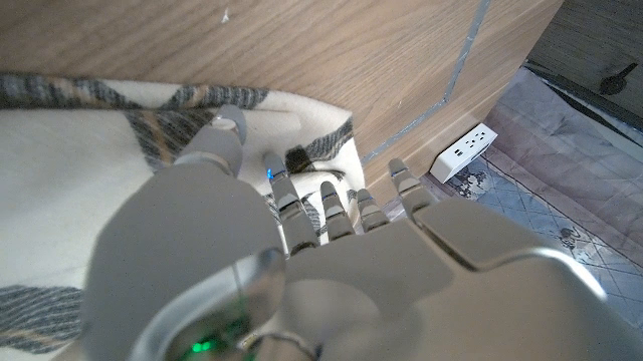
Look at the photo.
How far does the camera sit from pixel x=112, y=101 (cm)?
Depth: 10.7 cm.
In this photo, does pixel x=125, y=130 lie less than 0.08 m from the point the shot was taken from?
No.
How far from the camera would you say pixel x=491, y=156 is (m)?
I'd say 0.572 m.
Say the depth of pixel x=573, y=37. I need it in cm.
Looks like 113.4 cm.
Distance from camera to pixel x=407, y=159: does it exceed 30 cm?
Yes.
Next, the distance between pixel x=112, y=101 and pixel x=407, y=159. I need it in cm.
Roughly 41.3 cm in a straight line.
